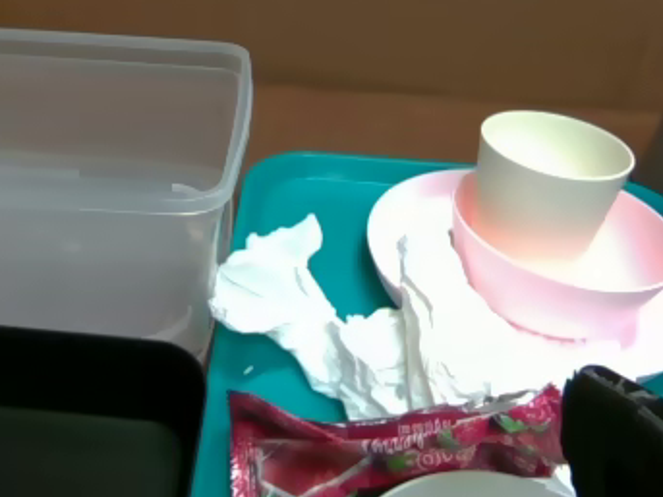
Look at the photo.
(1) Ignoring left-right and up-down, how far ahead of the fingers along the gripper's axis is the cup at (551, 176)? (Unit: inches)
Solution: Looking down the gripper's axis, the fingertips are behind the cup at (551, 176) by 7.9 in.
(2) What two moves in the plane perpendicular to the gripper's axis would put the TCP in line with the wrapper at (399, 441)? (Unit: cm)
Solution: In the gripper's frame, pointing the fingers straight at the wrapper at (399, 441) calls for a shift of 4.7 cm to the right and 10.9 cm down.
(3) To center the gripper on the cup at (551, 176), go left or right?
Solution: Horizontally, the cup at (551, 176) is offset from the gripper to the right.
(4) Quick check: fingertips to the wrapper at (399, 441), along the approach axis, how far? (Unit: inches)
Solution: The wrapper at (399, 441) lies ahead of the gripper tips, along the gripper axis, by 3.3 in.
